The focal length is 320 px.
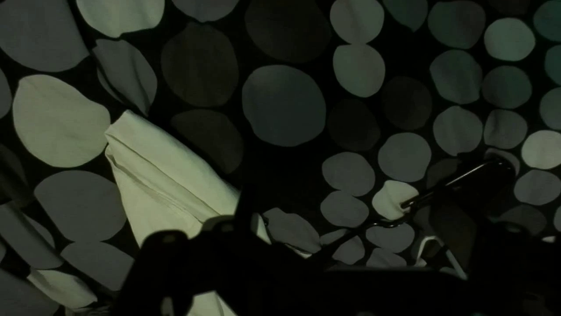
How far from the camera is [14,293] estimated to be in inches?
16.35

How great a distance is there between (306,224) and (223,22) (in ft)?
0.77

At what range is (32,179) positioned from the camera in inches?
13.80

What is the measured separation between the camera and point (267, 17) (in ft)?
1.01

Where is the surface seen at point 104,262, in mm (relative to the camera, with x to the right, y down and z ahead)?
(-216, 125, 392)

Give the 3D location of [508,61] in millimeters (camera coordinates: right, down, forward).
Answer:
(209, -91, 298)

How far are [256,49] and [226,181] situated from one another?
0.464ft

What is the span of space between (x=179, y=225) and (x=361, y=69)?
0.26 metres

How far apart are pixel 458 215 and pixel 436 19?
243 millimetres

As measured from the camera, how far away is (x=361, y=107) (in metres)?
0.31

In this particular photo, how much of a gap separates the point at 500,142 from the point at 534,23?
0.368 ft

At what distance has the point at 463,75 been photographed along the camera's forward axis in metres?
0.30

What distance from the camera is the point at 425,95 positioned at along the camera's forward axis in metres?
0.31

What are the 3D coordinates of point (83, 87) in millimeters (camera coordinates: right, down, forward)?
(-198, -71, 320)

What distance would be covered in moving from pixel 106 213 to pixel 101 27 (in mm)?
196

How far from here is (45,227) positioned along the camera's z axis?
37.4 cm

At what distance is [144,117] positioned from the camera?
1.077 ft

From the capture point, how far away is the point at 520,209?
0.34m
